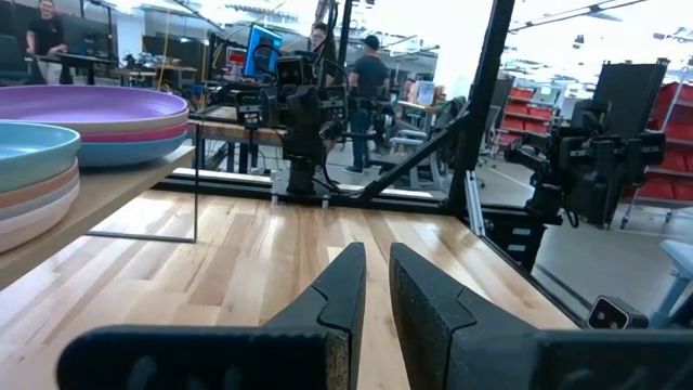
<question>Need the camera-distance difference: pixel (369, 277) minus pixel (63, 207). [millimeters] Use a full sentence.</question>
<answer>The distance from the camera to pixel (369, 277) exceeds that to pixel (63, 207) by 290 mm.</answer>
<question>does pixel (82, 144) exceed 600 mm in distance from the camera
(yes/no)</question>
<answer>no</answer>
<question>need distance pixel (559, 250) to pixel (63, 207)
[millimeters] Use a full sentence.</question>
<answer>The direct distance between pixel (559, 250) and pixel (63, 207) works out to 3241 mm.</answer>
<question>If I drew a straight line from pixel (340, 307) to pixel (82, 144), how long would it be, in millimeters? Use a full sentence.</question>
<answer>The distance separating pixel (340, 307) and pixel (82, 144) is roughly 311 mm.</answer>
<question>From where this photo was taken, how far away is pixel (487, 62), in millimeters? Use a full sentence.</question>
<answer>Measured from the camera, pixel (487, 62) is 711 mm away.</answer>
